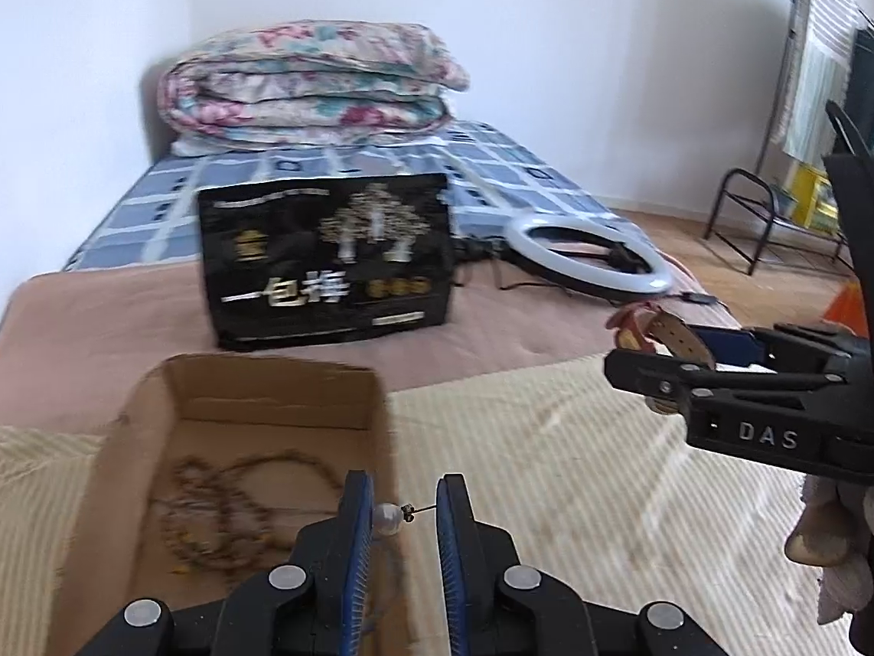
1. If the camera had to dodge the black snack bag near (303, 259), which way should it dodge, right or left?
right
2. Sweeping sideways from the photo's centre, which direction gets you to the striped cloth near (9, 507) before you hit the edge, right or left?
left
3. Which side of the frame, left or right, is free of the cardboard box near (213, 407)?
right
